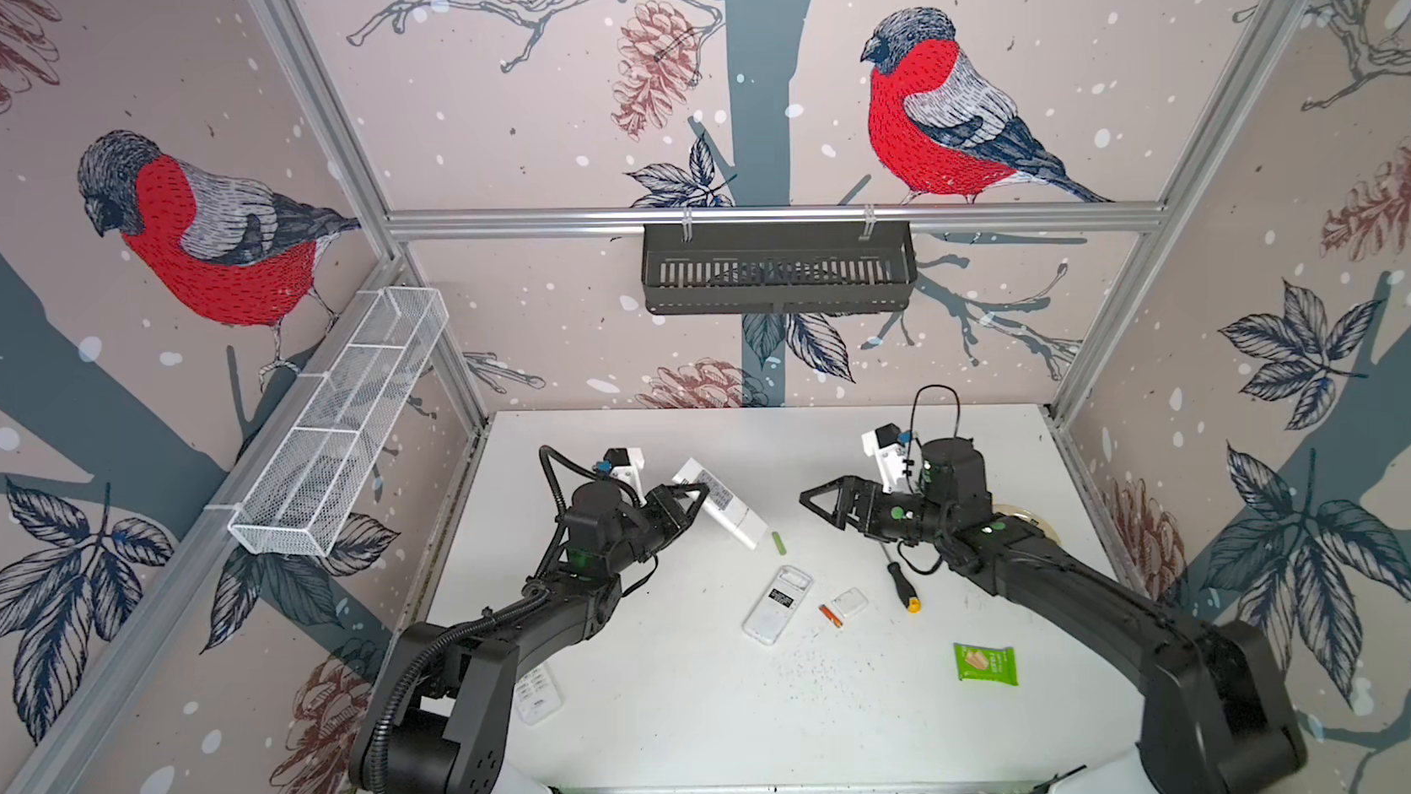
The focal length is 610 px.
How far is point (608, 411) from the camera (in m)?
1.260
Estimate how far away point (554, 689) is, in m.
0.869
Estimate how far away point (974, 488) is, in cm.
67.2
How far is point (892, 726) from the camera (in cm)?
84.6
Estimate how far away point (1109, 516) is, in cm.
112.1
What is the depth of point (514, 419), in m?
1.238
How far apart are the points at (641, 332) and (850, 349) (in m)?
0.395
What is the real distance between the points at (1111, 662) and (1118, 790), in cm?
13.1
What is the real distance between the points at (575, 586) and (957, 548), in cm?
42.1
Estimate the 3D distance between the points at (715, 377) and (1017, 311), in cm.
56.7
